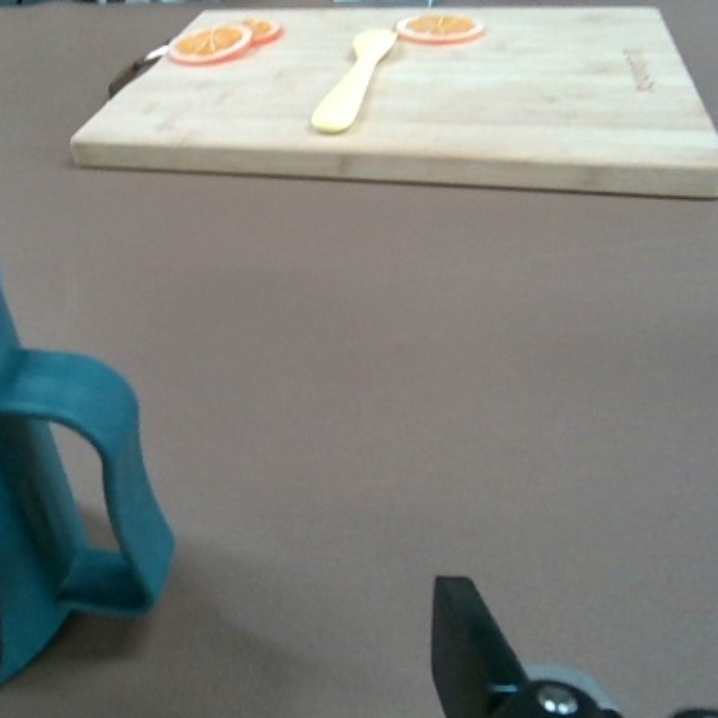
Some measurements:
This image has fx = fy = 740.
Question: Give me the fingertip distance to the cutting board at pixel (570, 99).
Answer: 0.347 meters.

